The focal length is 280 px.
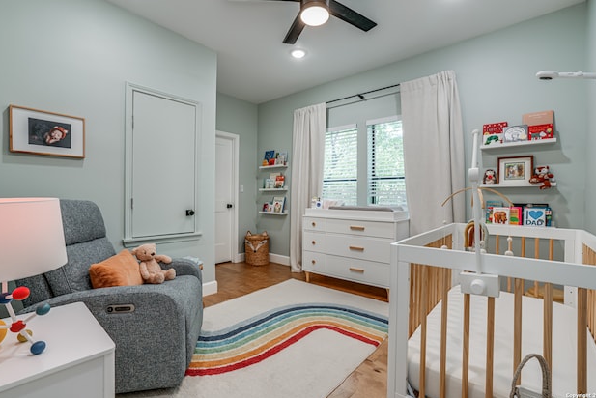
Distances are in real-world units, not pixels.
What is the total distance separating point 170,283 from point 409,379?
4.58 feet

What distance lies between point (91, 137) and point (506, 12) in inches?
138

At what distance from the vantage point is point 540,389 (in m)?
0.85

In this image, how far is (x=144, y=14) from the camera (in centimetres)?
244

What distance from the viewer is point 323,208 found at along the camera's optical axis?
3.51 metres

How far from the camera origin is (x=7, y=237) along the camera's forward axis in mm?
804

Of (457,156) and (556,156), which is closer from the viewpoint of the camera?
(556,156)

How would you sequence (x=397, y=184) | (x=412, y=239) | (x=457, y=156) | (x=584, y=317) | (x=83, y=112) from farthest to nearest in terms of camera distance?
1. (x=397, y=184)
2. (x=457, y=156)
3. (x=83, y=112)
4. (x=412, y=239)
5. (x=584, y=317)

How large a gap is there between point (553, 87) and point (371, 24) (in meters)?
1.60

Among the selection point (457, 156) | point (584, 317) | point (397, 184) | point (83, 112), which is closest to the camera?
point (584, 317)

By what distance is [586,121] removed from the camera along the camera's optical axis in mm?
2166

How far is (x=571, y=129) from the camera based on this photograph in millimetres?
2246

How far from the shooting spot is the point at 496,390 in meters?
0.88

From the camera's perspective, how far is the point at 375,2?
7.33 feet

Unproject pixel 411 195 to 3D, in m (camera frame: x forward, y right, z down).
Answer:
(3.01, 1.21, -0.04)

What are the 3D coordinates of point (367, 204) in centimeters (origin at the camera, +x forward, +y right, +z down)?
(344, 85, 7)

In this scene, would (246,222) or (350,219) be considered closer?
(350,219)

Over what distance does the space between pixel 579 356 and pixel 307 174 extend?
3.25 meters

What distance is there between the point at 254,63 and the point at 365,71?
1348 mm

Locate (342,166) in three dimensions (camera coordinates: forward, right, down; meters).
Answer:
(3.72, 0.59, -0.43)

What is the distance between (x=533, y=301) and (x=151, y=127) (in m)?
3.03

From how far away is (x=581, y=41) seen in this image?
2.23 m
